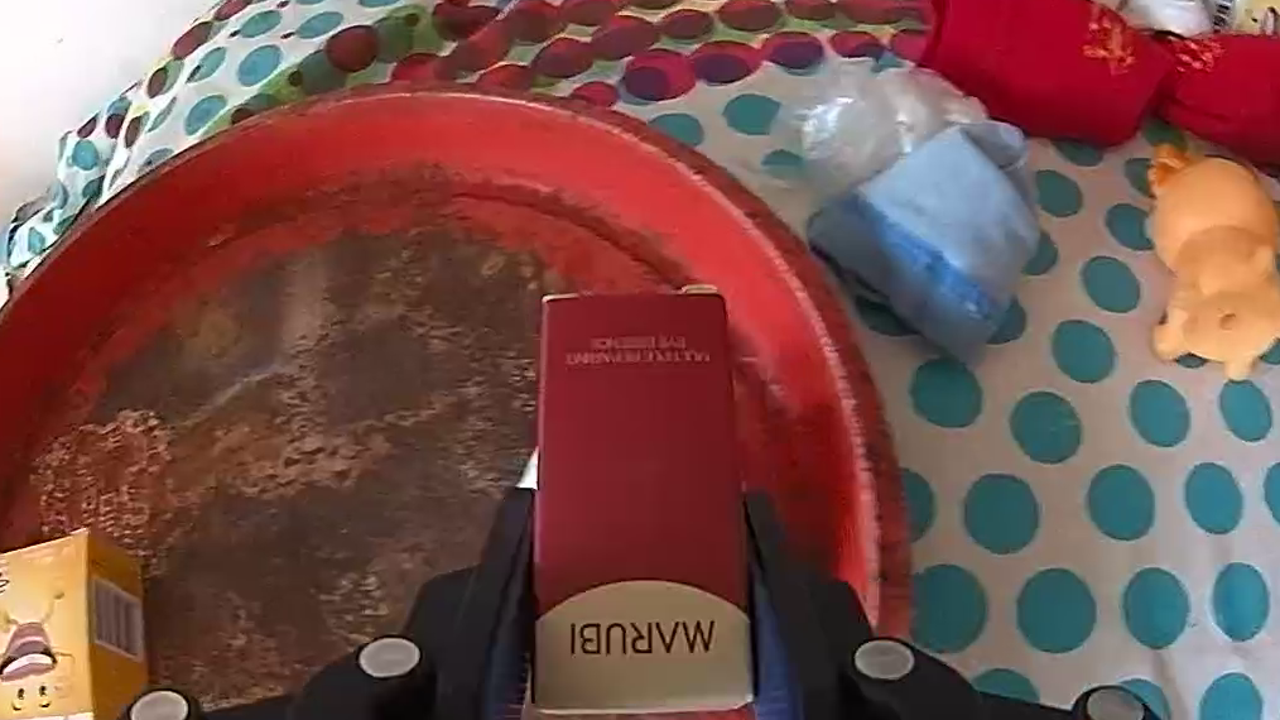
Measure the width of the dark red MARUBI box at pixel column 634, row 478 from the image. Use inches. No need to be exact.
1 in.
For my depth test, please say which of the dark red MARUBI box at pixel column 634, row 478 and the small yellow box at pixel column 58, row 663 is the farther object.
The small yellow box.
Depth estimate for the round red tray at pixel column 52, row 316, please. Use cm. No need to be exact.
24 cm.
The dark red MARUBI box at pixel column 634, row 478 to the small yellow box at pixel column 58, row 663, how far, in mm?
186 mm.
